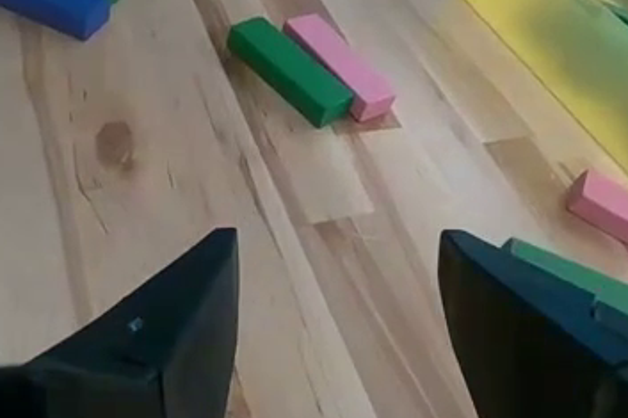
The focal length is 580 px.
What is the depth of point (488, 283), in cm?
8.5
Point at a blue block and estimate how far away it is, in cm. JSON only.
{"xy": [57, 2], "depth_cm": 29.2}
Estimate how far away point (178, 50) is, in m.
0.314
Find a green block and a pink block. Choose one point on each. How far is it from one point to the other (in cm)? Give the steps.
Green block: at (265, 48), depth: about 31.3 cm
Pink block: at (306, 27), depth: about 33.6 cm
Offset in the image plane: about 2.8 cm
Depth offset = 33.6 - 31.3 = 2.3 cm
Total distance = sqrt(offset in the image plane^2 + depth offset^2) = sqrt(2.8^2 + 2.3^2) = 3.6 cm
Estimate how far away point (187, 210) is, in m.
0.246
